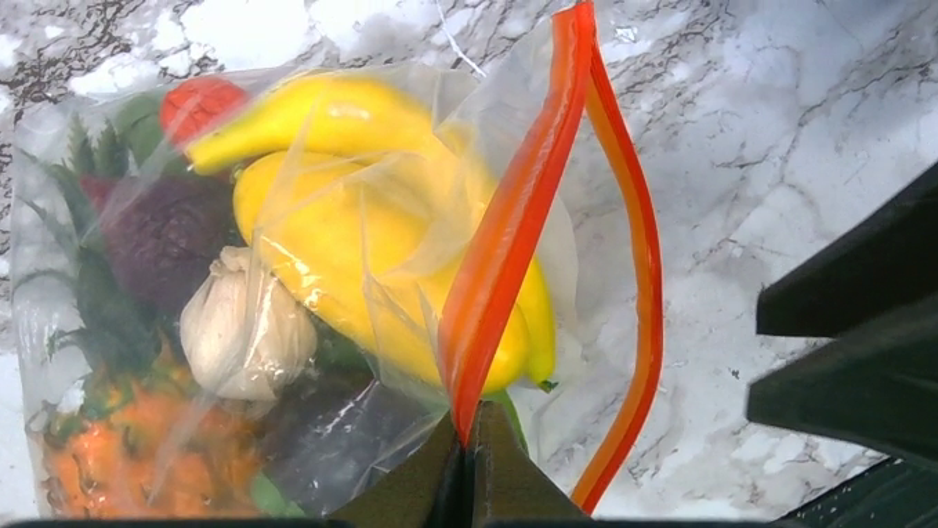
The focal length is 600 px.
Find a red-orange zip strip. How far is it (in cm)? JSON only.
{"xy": [511, 248], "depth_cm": 12.1}
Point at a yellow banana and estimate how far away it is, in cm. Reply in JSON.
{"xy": [323, 224], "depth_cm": 19.9}
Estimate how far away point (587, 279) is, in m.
0.311
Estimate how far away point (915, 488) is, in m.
0.350
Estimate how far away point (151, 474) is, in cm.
21.2
